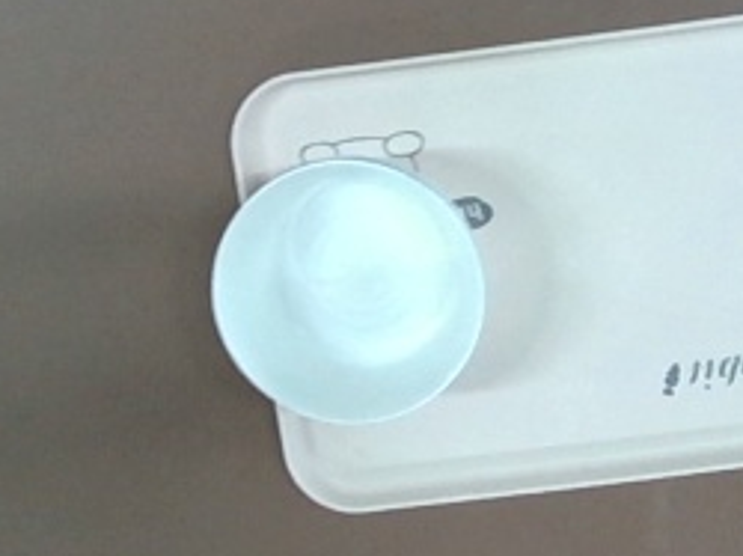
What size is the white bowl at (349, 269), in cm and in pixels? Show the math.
Actual size ≈ 11.8 cm
Opposite edges: (212, 292), (482, 292)
Size in the image = 482 − 212 = 270 px
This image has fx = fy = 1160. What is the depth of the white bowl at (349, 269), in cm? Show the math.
Depth = focal length × actual size ÷ size in the image = 1160 × 11.8 ÷ 270 = 50.7 cm
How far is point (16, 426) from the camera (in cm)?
57.3
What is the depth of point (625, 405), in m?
0.57
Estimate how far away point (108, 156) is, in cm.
55.2
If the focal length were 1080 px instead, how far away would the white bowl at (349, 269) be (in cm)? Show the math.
Depth = focal length × actual size ÷ size in the image = 1080 × 11.8 ÷ 270 = 47.2 cm
